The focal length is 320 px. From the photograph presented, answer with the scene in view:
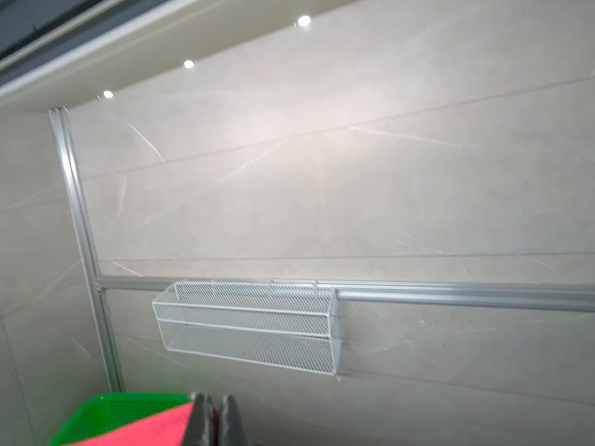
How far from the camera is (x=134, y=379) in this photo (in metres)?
0.97

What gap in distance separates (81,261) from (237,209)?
0.57 metres

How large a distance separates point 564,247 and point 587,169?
0.384 feet

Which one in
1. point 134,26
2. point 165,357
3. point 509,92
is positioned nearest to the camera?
point 134,26

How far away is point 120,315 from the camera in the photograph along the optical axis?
0.94 metres

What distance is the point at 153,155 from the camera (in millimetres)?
778

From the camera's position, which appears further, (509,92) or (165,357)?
(165,357)

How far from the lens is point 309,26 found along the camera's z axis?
643 millimetres

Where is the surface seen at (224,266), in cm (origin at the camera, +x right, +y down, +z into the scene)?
(-19.2, 10.5, 79.7)

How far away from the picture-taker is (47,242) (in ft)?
2.56

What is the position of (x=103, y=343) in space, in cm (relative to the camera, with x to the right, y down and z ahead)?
(-64.9, 38.2, 94.3)

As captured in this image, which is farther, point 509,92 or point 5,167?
point 5,167

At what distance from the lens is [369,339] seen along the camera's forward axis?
751mm

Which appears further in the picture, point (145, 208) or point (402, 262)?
point (145, 208)

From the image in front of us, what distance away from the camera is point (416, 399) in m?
0.75

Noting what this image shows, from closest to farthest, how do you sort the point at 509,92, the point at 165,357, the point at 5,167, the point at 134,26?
the point at 134,26, the point at 509,92, the point at 5,167, the point at 165,357

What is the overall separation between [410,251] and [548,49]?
348 millimetres

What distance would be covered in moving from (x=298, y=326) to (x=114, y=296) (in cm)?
64.2

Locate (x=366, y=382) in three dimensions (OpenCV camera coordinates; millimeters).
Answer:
(144, 339, 773)

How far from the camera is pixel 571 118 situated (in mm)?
601

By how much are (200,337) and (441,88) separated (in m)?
0.71

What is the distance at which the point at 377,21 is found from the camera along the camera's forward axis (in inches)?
24.45

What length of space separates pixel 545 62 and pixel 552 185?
0.578ft
